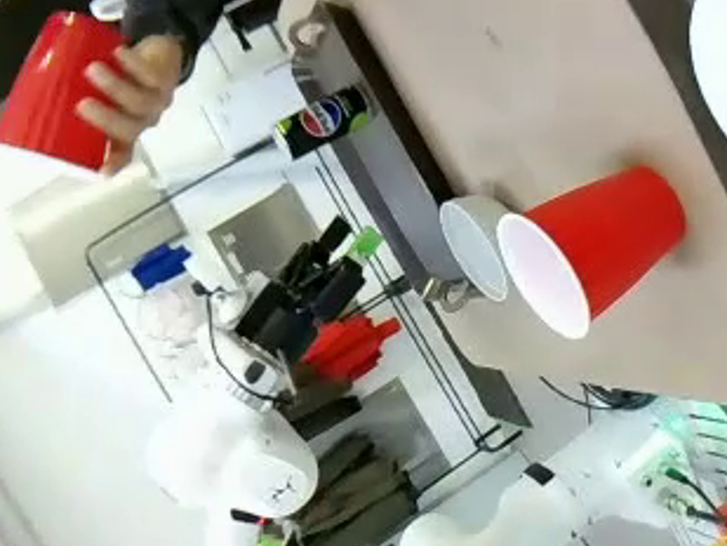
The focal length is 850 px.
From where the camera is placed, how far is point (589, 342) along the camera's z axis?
2.711ft

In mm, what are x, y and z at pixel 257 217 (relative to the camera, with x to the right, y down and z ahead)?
(-491, -254, 3914)

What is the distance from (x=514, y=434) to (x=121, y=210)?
2.18 meters

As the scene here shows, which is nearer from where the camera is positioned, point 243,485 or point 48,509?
point 243,485

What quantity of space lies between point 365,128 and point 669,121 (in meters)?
0.61

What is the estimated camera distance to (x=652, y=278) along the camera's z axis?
0.65 m

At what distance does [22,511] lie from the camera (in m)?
3.77

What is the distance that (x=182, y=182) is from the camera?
3843 mm

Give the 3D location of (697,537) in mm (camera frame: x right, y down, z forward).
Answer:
(452, 366, 1070)

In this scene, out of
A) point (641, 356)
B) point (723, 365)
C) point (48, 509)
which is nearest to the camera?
point (723, 365)

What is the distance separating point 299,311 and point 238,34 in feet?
9.62

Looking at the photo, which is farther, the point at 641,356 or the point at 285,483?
the point at 285,483

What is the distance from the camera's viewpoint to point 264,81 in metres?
3.85

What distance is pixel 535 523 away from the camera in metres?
1.06

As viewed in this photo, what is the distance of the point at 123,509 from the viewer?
3849 millimetres

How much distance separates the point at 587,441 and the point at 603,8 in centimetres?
72.8

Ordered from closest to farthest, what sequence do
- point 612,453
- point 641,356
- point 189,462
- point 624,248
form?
point 624,248 < point 641,356 < point 189,462 < point 612,453

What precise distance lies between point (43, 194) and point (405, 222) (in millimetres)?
3047

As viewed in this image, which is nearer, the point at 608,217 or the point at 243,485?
the point at 608,217

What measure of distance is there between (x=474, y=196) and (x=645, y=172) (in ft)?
0.89

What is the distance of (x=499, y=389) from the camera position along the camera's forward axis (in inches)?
162.80

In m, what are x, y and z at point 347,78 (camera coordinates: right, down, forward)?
(-0.025, -0.238, 1.037)

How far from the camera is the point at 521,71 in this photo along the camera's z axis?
667 millimetres
